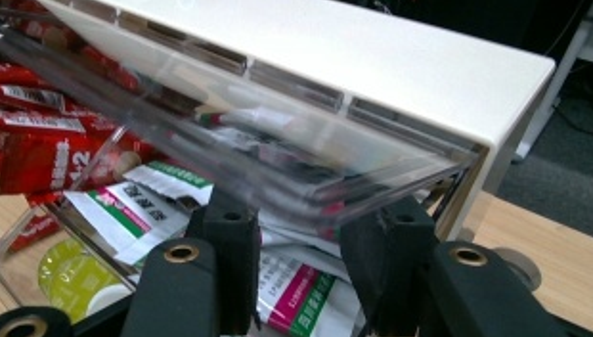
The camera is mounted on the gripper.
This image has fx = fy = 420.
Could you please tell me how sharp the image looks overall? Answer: Somewhat soft and slightly blurry
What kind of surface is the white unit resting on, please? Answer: A light wood-look surface
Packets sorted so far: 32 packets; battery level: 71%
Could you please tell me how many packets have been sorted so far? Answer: So far, 32 packets have been sorted.
Which of these two is further from the camera: the white panel seen at <293, 33>, the surface at <425, 117>? Answer: The white panel seen at <293, 33> is further.
Assess if the surface at <461, 104> is at a larger distance from the camera than the surface at <65, 278>. True or false? Answer: False
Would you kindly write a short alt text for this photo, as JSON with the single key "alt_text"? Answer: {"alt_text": "A dark gripper in front of a white cabinet with a clear compartment full of small packets"}
